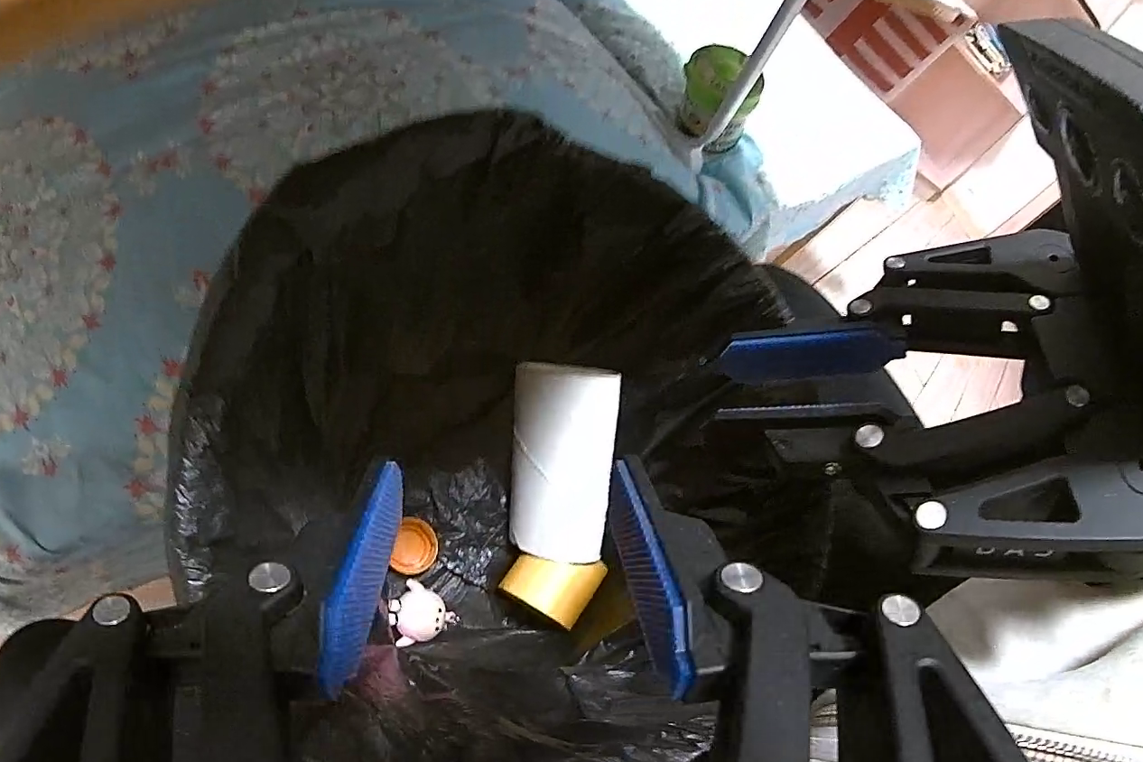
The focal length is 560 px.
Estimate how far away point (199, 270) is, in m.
0.294
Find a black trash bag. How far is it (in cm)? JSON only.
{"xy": [330, 296], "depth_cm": 16.3}
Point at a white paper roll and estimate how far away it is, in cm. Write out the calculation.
Position in the image: (562, 472)
Opposite edges: (549, 560), (569, 367)
Apparent span = sqrt((569 - 549)^2 + (560 - 367)^2) = 194 px
Actual span ≈ 10.1 cm
Distance = focal length * actual span / apparent span = 560 * 10.1 / 194 = 29.2 cm
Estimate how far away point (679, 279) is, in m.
0.229
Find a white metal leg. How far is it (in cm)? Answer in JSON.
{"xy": [750, 70], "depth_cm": 36.5}
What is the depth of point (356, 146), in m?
0.159
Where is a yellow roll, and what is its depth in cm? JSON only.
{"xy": [552, 590], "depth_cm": 26.5}
